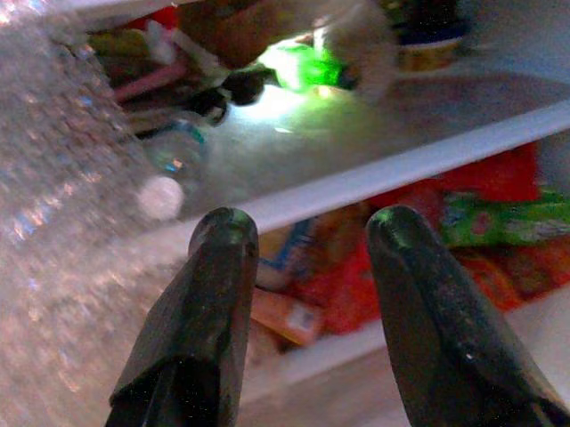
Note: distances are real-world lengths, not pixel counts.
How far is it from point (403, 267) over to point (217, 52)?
approx. 15.1 inches
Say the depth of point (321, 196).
approx. 10.3 inches
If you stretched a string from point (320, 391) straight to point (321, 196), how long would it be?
approx. 10.1 inches
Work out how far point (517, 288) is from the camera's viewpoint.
approx. 15.4 inches
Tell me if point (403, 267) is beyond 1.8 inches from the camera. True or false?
true
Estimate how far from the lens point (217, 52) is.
approx. 15.5 inches
